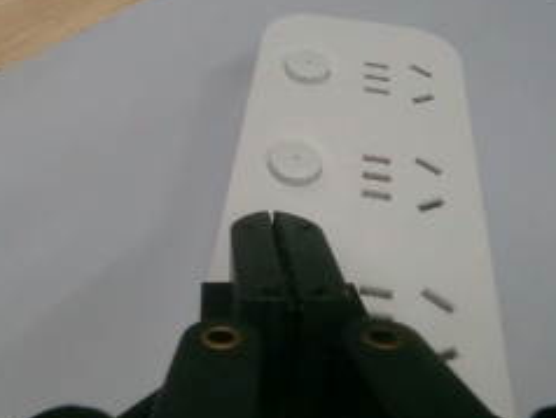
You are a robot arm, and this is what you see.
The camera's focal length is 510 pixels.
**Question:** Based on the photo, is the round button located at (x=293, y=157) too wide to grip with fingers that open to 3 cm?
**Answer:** No.

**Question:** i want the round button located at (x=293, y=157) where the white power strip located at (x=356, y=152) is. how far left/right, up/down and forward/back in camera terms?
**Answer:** Right: 1.8 cm, then up: 0.2 cm, then forward: 0.4 cm.

